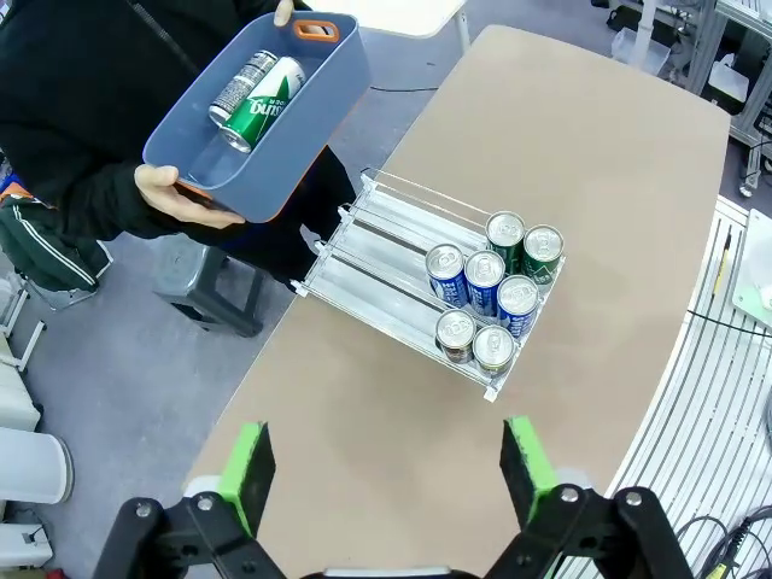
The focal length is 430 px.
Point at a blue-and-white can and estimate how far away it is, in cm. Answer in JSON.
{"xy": [519, 292], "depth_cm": 51.4}
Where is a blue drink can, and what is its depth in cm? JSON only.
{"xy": [443, 258], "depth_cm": 55.5}
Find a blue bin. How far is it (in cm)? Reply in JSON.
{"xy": [253, 183], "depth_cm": 43.9}
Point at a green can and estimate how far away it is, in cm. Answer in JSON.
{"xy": [250, 121], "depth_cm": 48.4}
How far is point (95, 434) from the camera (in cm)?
177.9
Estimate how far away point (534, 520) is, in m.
0.089
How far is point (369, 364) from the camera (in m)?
0.677
